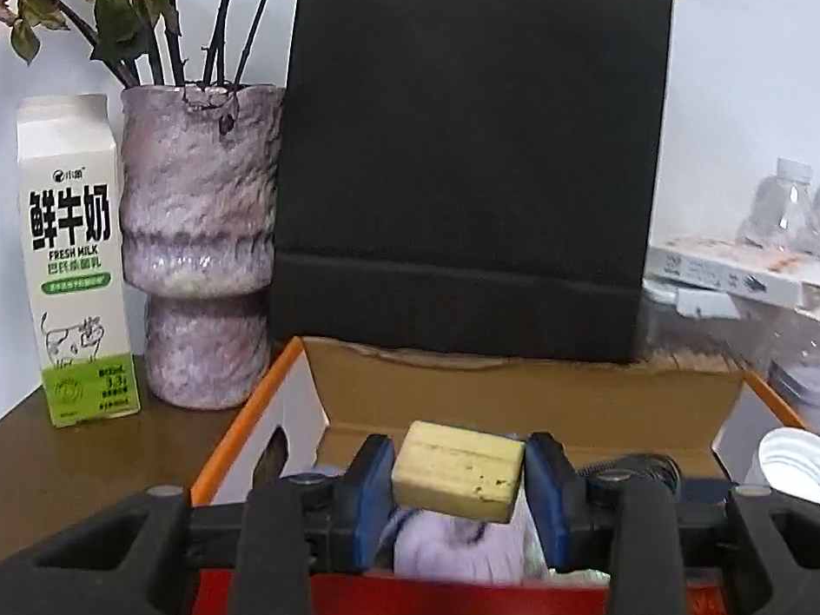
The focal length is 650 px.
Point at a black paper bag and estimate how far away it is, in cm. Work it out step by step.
Position in the image: (471, 132)
Edge pixels: (282, 147), (654, 180)
Size in pixels = sqrt((654 - 282)^2 + (180 - 147)^2) = 373 px
Real size ≈ 24.6 cm
Distance from the camera = focal length * real size / size in pixels = 650 * 24.6 / 373 = 42.9 cm
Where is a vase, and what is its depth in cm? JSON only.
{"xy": [201, 187], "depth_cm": 40.2}
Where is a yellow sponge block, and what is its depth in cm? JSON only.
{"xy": [446, 469], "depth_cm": 13.5}
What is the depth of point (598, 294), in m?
0.431
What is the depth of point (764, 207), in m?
0.520
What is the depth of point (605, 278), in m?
0.429
